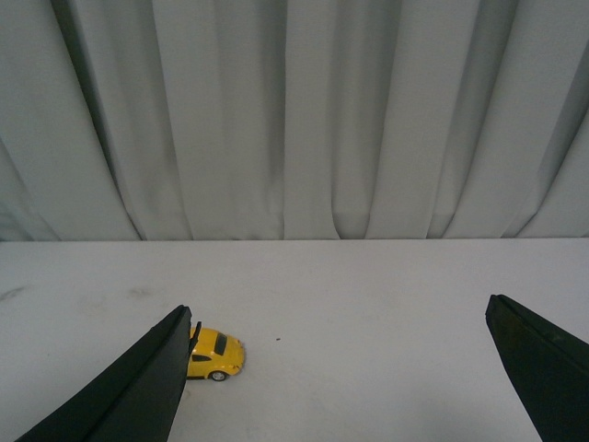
<question>Checking: how far is the surface at 197,307 from my camera right now? [mm]</question>
<answer>463 mm</answer>
<question>Checking: how far is the toy @ 215,354 from my camera right now? [mm]</question>
<answer>354 mm</answer>
<question>Checking: how far is the surface at 371,187 from my camera right now? [mm]</question>
<answer>513 mm</answer>
<question>Checking: how far is the surface at 385,218 from my camera right now? [mm]</question>
<answer>542 mm</answer>
<question>Checking: how far is the surface at 194,390 from my camera right now? [mm]</question>
<answer>362 mm</answer>
<question>Checking: how far is the surface at 142,413 from my camera right now? [mm]</question>
<answer>73 mm</answer>
<question>Estimate the distance that separates the toy @ 215,354 and the surface at 142,413. [mm]</question>
<answer>298 mm</answer>
